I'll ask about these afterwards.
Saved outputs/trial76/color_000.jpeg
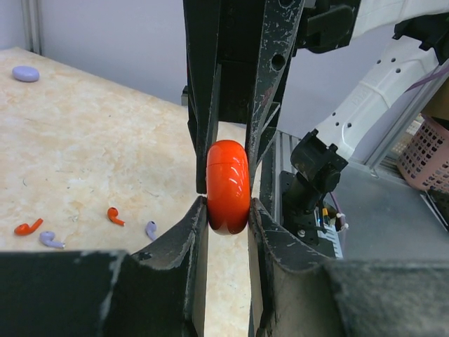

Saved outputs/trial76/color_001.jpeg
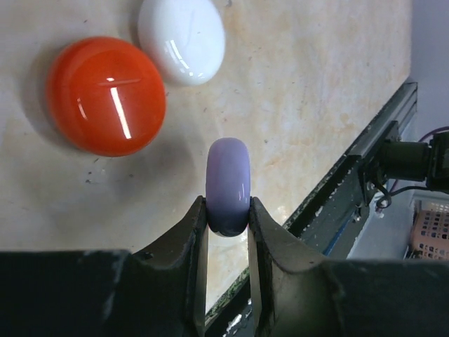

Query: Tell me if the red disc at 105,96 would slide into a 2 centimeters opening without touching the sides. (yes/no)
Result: no
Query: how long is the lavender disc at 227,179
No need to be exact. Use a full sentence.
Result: At its longest, the lavender disc at 227,179 measures roughly 5 centimeters.
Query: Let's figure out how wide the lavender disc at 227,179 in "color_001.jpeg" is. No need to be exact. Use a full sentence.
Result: The estimated width of the lavender disc at 227,179 in "color_001.jpeg" is 2 centimeters.
